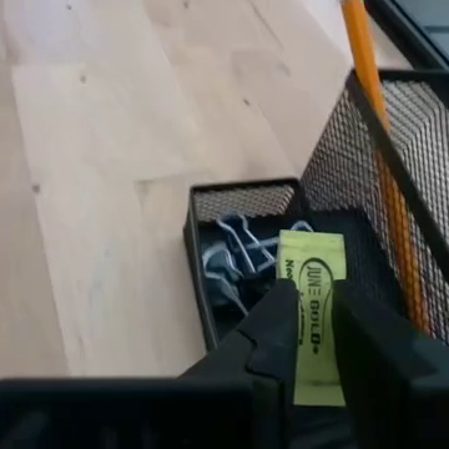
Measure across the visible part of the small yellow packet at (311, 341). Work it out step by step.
Physical size ≈ 4.6 cm
Edge pixels: (311, 231), (311, 405)
Size in the image = 405 − 231 = 174 px
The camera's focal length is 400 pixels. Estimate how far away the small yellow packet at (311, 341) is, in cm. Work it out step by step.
Distance from the camera = focal length × physical size / size in the image = 400 × 4.6 / 174 = 10.6 cm
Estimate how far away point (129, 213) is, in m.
0.201
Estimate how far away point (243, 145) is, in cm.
24.6
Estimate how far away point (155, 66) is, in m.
0.262
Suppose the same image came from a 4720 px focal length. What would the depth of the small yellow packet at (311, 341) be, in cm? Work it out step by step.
Distance from the camera = focal length × physical size / size in the image = 4720 × 4.6 / 174 = 124.8 cm
